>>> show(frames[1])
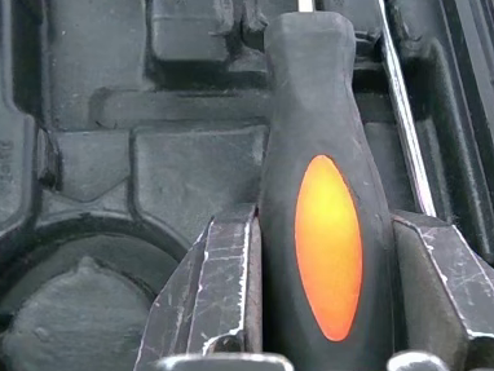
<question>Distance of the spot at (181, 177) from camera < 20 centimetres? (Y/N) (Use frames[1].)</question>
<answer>Y</answer>
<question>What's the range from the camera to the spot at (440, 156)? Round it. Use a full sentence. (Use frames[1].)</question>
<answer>From the lens, the spot at (440, 156) is about 14 centimetres away.</answer>
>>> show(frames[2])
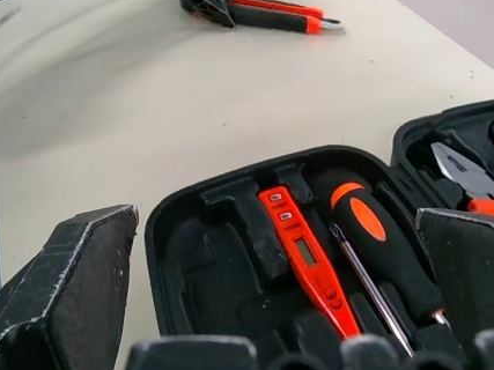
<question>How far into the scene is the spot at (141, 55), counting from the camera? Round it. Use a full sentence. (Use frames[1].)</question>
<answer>The range from the camera to the spot at (141, 55) is 15 centimetres.</answer>
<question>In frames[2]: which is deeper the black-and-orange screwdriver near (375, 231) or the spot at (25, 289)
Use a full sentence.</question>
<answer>Of the pair the black-and-orange screwdriver near (375, 231) and the spot at (25, 289), the one farther out is the black-and-orange screwdriver near (375, 231).</answer>
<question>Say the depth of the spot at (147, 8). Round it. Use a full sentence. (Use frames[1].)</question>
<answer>The distance between the lens and the spot at (147, 8) is 14 centimetres.</answer>
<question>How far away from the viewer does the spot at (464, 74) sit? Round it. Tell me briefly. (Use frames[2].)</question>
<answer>The spot at (464, 74) is at a depth of 36 centimetres.</answer>
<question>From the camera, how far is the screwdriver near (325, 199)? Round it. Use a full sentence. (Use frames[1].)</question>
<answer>The distance from the camera to the screwdriver near (325, 199) is 9 centimetres.</answer>
